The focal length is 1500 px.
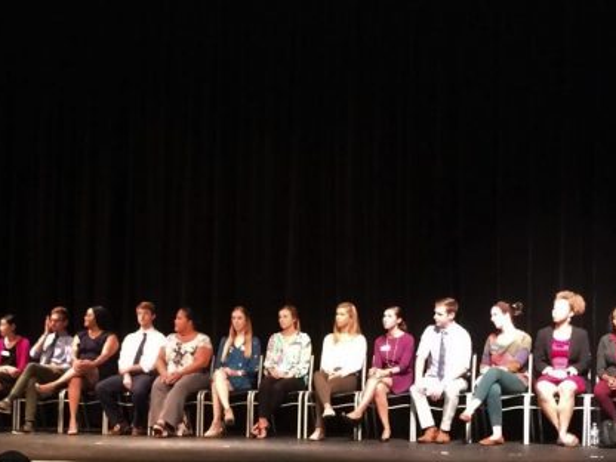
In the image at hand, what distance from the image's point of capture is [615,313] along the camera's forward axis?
8607 mm

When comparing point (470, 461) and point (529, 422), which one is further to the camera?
point (529, 422)

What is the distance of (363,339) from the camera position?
914 cm

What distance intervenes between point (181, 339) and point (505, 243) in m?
2.14

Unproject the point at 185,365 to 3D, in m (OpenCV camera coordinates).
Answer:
(-0.77, 0.84, 9.36)

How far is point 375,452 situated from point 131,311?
3.12 m

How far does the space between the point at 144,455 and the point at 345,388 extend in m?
1.76

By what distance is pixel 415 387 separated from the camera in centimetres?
883

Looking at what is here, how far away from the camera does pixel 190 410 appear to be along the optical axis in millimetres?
9763

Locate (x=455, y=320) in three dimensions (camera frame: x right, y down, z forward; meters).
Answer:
(0.92, 0.56, 9.42)

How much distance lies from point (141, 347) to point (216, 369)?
548 millimetres

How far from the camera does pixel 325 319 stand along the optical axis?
9.94 m

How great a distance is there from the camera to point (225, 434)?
9.25 m

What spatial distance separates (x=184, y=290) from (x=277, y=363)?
128 centimetres

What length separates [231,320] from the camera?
9.81m

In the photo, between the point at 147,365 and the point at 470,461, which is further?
the point at 147,365

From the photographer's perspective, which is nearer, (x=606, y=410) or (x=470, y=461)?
(x=470, y=461)

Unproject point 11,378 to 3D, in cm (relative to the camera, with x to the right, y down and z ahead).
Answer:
(-194, 97, 972)

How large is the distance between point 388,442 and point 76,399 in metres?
2.08

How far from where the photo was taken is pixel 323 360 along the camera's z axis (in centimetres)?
920

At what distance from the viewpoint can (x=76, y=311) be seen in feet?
34.4
